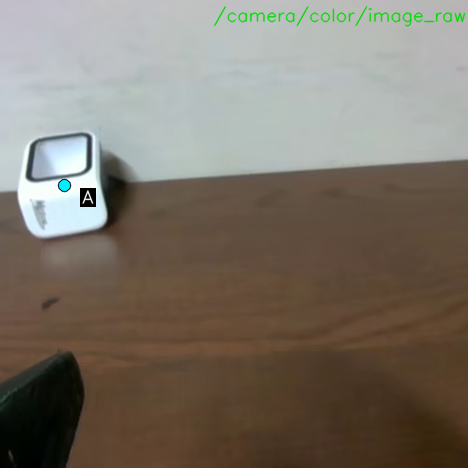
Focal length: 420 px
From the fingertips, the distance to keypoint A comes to 44.7cm.
